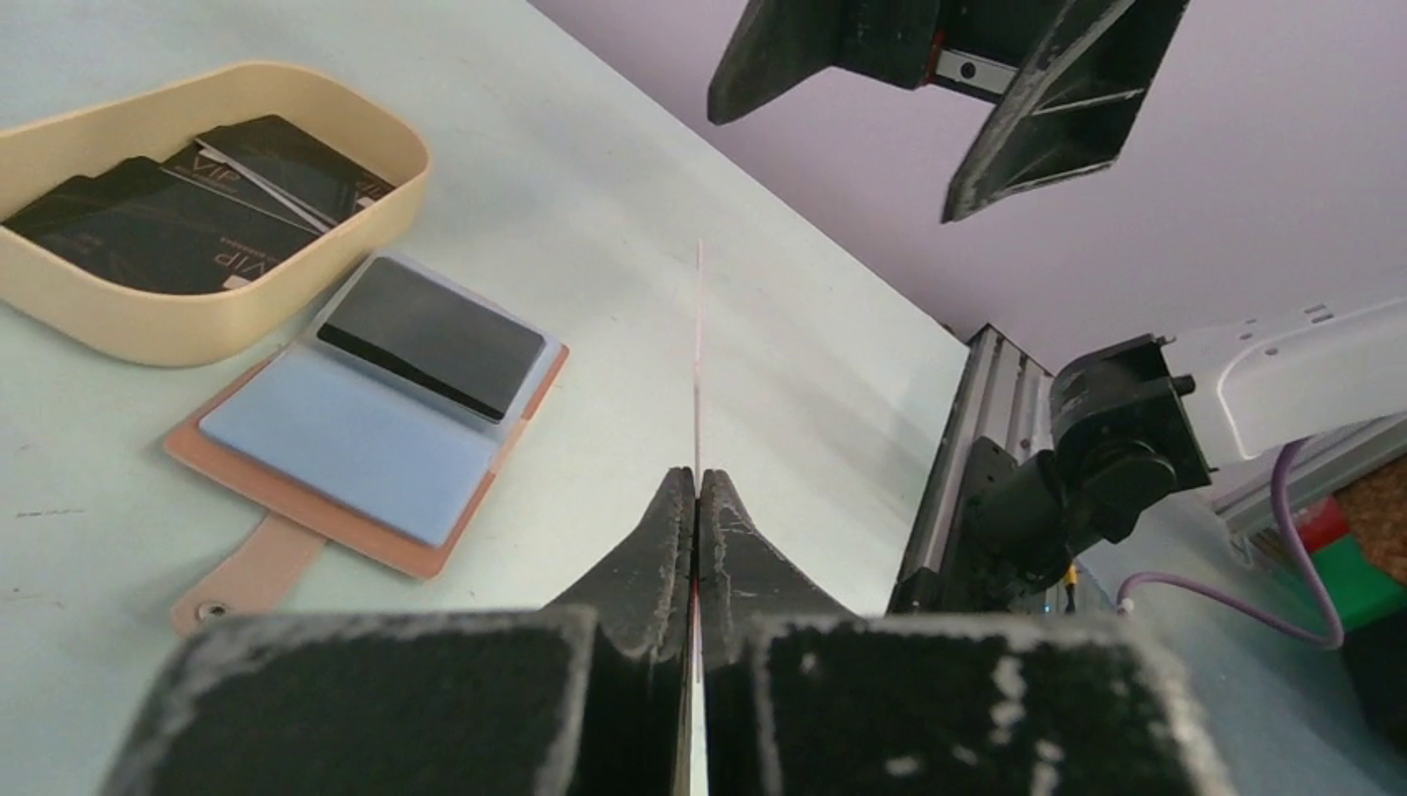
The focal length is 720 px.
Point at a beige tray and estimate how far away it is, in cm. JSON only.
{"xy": [148, 327], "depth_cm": 25.2}
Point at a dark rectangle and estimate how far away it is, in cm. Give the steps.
Location: (412, 327)
Endpoints: (345, 293), (523, 382)
Size in the image = √((523 - 345)² + (382 - 293)²) = 199 px
Actual size ≈ 8.7 cm
Distance = focal length · actual size / size in the image = 720 · 8.7 / 199 = 31.5 cm
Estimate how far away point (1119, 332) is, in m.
0.669
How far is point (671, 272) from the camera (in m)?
0.496
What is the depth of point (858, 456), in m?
0.460
